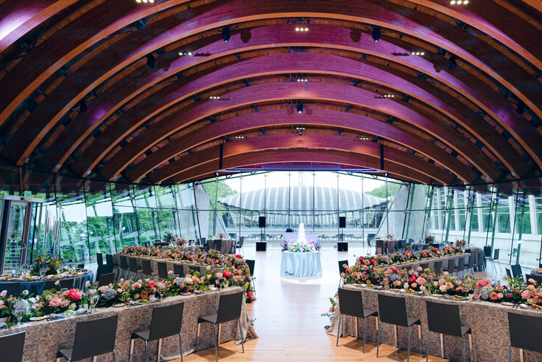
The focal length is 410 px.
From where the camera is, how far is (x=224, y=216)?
93.4 ft

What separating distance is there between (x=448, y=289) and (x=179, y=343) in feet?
14.1

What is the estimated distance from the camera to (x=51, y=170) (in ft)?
48.5

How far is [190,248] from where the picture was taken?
1523 cm

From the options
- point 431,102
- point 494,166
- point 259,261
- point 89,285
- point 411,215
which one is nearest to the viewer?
point 89,285

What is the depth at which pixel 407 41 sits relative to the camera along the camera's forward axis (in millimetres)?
11153

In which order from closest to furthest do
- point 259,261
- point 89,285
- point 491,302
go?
point 491,302 → point 89,285 → point 259,261

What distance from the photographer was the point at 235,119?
701 inches

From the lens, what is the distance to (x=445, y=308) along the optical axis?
5717 mm

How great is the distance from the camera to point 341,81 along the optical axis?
1490cm

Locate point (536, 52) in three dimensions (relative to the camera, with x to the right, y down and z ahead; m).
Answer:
(5.96, -2.88, 8.54)

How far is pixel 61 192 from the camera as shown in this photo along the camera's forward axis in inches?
619

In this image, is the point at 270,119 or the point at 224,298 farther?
the point at 270,119

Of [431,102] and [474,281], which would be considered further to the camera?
[431,102]

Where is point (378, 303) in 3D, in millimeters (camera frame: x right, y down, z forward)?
(1830, 2064, 6788)

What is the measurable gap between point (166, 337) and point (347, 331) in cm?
324

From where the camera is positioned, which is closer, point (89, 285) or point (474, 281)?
point (474, 281)

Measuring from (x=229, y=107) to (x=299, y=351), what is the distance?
33.6 ft

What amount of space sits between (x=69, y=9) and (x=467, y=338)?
33.8 ft

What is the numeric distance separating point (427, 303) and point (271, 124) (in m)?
12.7

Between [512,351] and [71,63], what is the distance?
11.9 m

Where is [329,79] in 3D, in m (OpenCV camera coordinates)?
(2.25, -3.83, 15.11)

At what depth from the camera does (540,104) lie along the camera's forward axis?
1046cm
